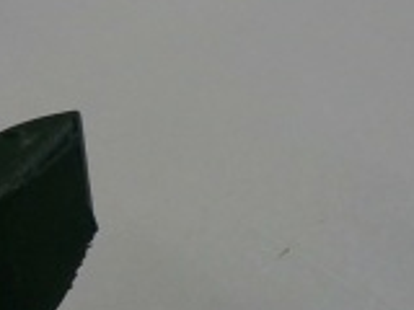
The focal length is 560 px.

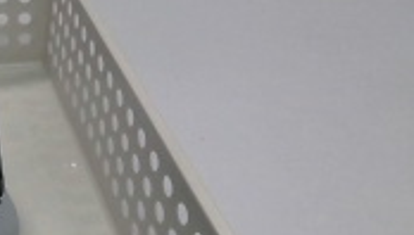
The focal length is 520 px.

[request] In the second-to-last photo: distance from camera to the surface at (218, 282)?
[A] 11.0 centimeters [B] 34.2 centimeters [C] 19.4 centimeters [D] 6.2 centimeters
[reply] C
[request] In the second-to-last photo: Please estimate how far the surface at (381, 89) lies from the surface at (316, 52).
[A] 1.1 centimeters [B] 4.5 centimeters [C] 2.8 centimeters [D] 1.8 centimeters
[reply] B
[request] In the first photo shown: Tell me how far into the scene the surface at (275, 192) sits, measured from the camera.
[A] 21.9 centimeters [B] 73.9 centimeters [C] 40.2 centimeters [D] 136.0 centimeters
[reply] A
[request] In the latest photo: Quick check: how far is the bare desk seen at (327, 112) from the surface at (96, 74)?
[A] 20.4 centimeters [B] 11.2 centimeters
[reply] A
